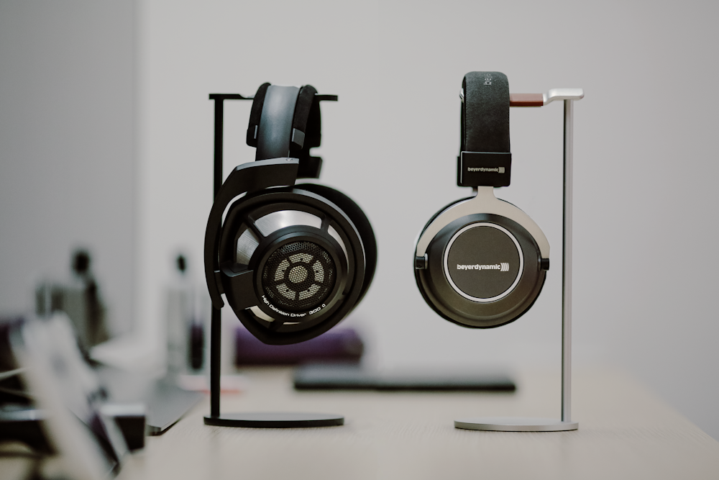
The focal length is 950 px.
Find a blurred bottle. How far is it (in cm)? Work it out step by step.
Pixel: (183, 324)
Endpoints: (180, 255), (186, 373)
Apparent span = sqrt((186 - 180)^2 + (373 - 255)^2) = 118 px
True span: about 14.1 cm
Distance = focal length * true span / apparent span = 950 * 14.1 / 118 = 113.5 cm
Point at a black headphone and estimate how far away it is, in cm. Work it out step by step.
Pixel: (286, 228)
Endpoints: (277, 85), (292, 342)
Apparent span = sqrt((292 - 277)^2 + (342 - 85)^2) = 257 px
True span: about 21.9 cm
Distance = focal length * true span / apparent span = 950 * 21.9 / 257 = 81.0 cm
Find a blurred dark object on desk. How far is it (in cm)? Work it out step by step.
Pixel: (397, 379)
Endpoints: (294, 377), (514, 383)
Apparent span = sqrt((514 - 294)^2 + (383 - 377)^2) = 220 px
True span: about 24.5 cm
Distance = focal length * true span / apparent span = 950 * 24.5 / 220 = 105.8 cm
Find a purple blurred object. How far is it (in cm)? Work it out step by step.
Pixel: (299, 351)
Endpoints: (236, 351), (364, 347)
Apparent span = sqrt((364 - 236)^2 + (351 - 347)^2) = 128 px
True span: about 16.3 cm
Distance = focal length * true span / apparent span = 950 * 16.3 / 128 = 121.0 cm
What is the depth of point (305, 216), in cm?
80.5
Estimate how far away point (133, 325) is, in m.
1.453
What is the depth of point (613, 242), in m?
1.292
